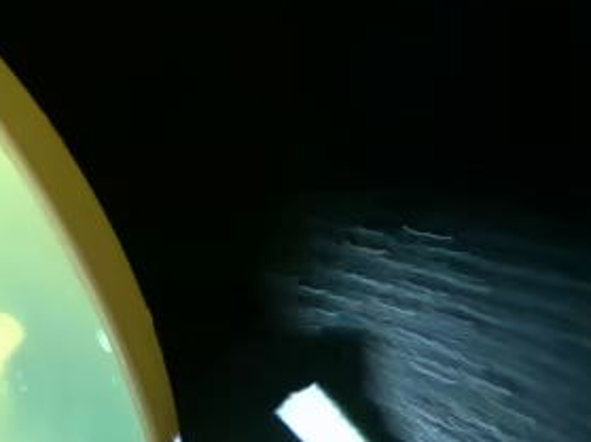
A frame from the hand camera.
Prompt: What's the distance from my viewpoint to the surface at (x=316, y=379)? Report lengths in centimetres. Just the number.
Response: 14.7

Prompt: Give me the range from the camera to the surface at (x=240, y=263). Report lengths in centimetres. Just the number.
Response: 14.5

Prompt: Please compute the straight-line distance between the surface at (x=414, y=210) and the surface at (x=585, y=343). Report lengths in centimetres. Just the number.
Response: 3.8

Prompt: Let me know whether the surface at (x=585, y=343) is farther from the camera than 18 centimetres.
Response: nope

